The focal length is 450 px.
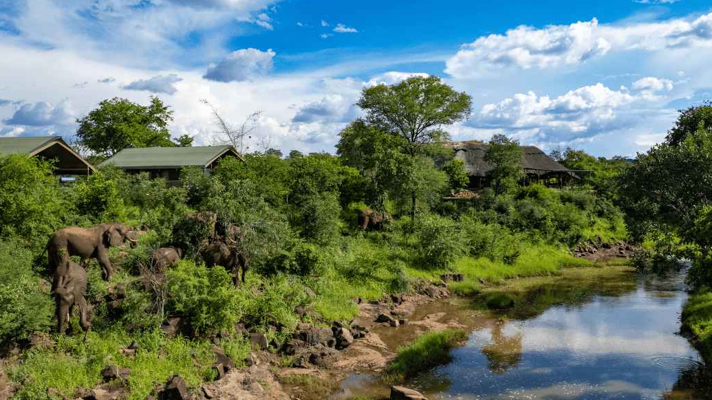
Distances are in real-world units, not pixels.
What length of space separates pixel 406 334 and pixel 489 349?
13.7 feet

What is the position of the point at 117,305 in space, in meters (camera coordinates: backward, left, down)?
(-17.23, 8.75, 3.87)

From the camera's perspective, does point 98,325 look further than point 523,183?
No

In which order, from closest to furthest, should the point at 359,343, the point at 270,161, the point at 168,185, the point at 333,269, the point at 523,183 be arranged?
the point at 359,343, the point at 333,269, the point at 270,161, the point at 168,185, the point at 523,183

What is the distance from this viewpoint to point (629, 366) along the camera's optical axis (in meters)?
18.5

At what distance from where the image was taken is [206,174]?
36.9m

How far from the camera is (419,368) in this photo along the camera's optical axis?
61.5 ft

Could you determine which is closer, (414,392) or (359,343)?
(414,392)

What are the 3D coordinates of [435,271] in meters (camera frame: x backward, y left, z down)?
(-33.75, -5.97, 5.37)

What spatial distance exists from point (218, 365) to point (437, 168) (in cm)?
4167

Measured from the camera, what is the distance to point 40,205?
19.6 metres

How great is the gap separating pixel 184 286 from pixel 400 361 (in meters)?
9.22

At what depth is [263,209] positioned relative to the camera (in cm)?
2777

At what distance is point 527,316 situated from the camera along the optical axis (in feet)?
85.5

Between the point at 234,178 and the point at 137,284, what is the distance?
15.2 m

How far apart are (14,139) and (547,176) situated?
204ft

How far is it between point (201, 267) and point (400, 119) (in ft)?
110

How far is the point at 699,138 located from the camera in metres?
19.7

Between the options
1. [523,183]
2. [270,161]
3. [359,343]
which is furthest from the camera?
[523,183]

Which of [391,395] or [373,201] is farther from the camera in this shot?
[373,201]

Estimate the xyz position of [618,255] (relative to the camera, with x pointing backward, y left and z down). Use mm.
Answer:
(-45396, -27011, 5693)

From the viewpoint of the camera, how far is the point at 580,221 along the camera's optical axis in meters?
48.5

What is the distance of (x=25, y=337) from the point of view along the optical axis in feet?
46.9
